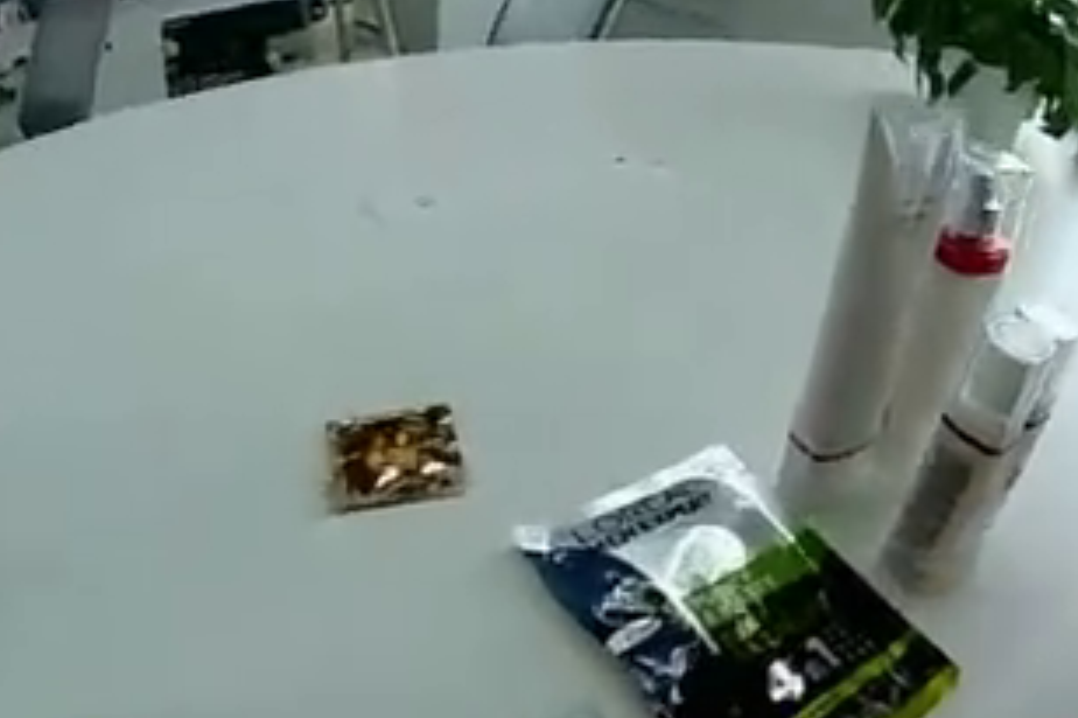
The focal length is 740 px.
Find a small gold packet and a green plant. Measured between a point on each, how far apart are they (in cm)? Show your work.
Small gold packet: pixel (386, 457), depth ≈ 34.3 cm
Green plant: pixel (1002, 12), depth ≈ 78.9 cm
Difference across the image ≈ 86.4 cm
Depth difference = 78.9 − 34.3 = 44.6 cm
Total distance = √(difference across the image² + depth difference²) = √(86.4² + 44.6²) = 97.2 cm
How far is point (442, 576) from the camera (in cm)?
29.3
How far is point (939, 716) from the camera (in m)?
0.250
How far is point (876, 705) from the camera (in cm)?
25.1
